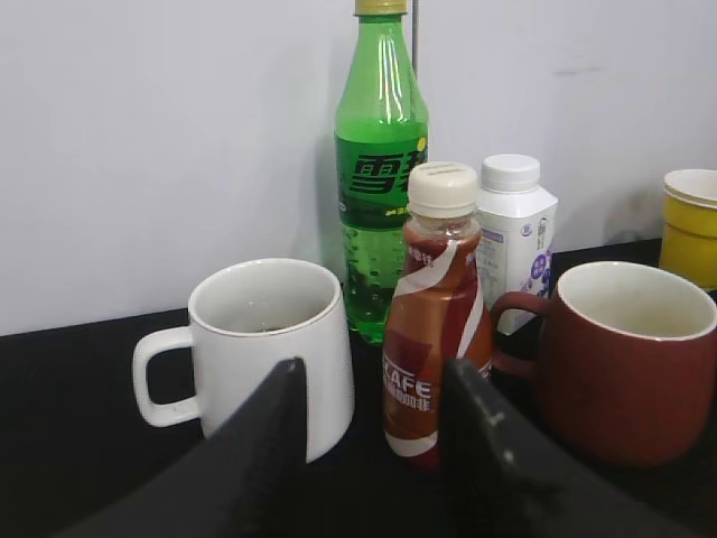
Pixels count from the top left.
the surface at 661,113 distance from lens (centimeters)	50.1
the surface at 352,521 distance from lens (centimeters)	26.4
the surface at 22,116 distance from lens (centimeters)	36.3
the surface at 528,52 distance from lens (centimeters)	44.4
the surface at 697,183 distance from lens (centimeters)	47.4
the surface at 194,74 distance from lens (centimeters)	37.9
